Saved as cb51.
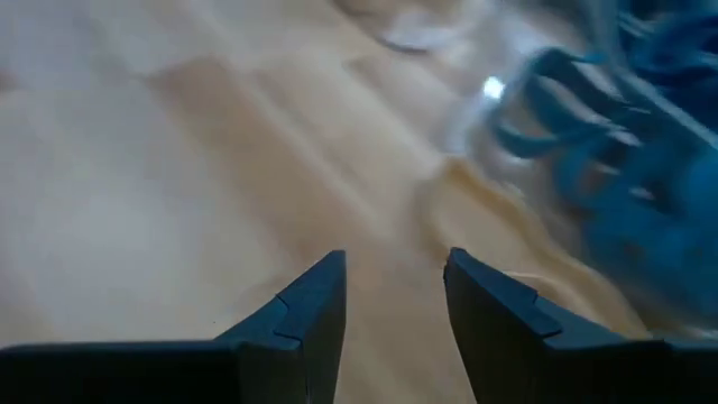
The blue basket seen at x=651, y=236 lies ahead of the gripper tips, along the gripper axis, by 0.05 metres.
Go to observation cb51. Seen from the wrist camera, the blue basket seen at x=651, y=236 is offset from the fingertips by 0.11 metres right.
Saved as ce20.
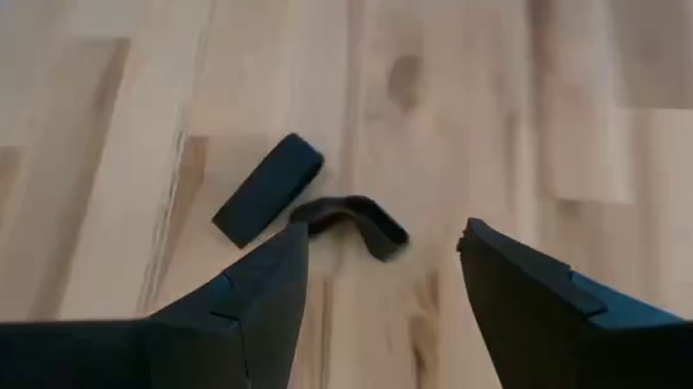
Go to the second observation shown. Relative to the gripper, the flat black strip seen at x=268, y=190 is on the left.
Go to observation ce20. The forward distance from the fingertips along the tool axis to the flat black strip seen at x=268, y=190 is 0.07 metres.
